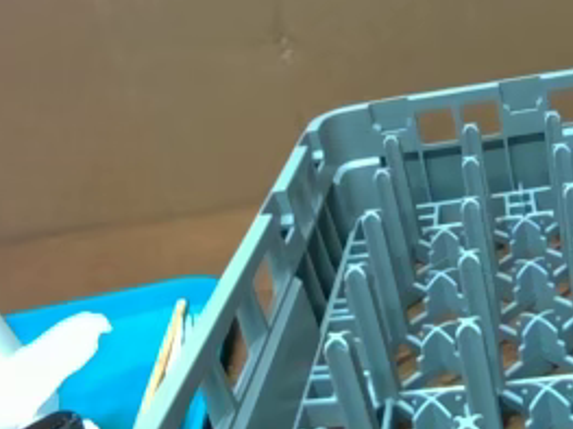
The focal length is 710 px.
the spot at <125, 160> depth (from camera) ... 68.0 cm.
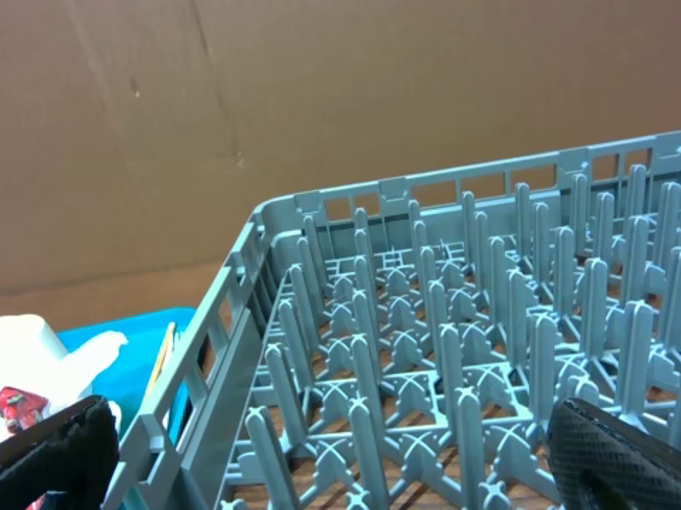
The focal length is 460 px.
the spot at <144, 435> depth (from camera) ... 23.4 cm.
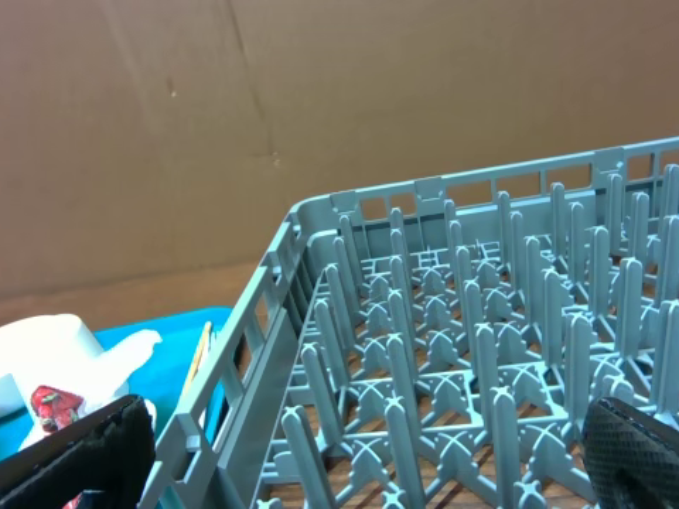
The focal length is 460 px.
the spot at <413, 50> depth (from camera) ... 52.9 cm.
